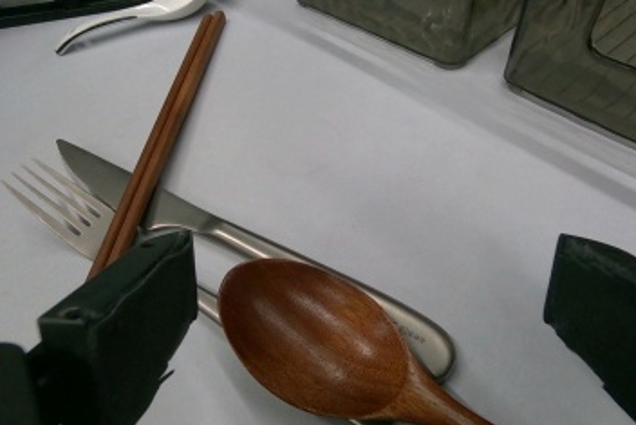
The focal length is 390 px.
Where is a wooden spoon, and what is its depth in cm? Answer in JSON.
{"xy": [315, 340], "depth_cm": 12.1}
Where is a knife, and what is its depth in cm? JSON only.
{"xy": [172, 212], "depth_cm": 17.9}
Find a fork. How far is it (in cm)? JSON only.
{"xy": [82, 225], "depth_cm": 18.4}
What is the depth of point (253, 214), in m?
0.178
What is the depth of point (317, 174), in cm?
18.7
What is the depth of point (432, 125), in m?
0.195
